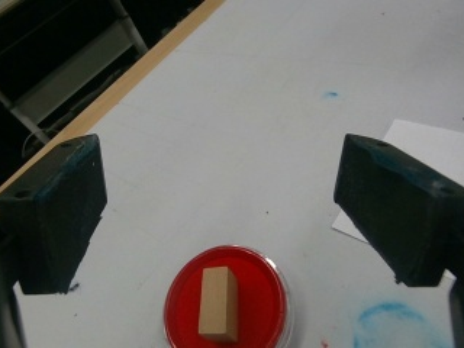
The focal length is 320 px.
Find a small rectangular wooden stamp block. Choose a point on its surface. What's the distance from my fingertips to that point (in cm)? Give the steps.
Where the fingertips would meet: at (218, 160), depth ~ 10.8 cm
Small rectangular wooden stamp block: at (219, 303), depth ~ 16.5 cm
Ahead = object depth - fingertip depth = 16.5 - 10.8 = 5.7 cm
Right of the fingertips ~ 0.3 cm
Down from the fingertips ~ 7.3 cm
Total distance = sqrt(ahead**2 + right**2 + down**2) = sqrt(5.7**2 + 0.3**2 + 7.3**2) = 9.3 cm
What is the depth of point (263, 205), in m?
0.239
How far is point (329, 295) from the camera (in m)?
0.182
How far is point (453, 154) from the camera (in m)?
0.207
